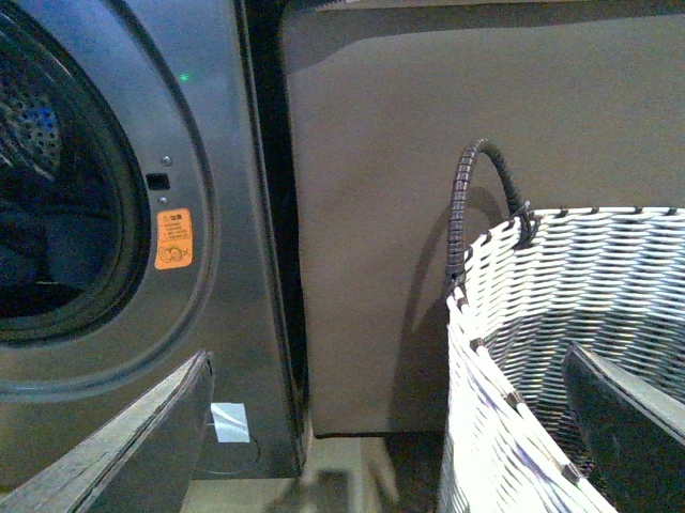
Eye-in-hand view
How far does the white woven basket at (558, 279) sit from the gripper fingertips?
A. 26.3 cm B. 58.8 cm C. 39.3 cm
C
